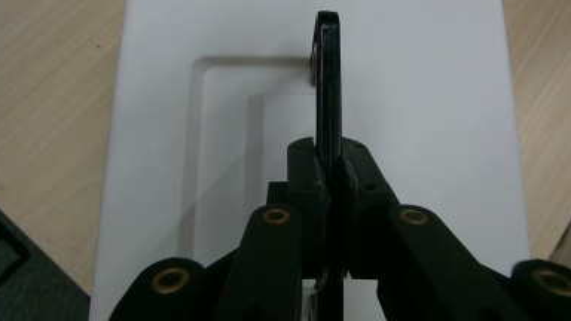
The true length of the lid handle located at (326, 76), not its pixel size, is 50 millimetres.
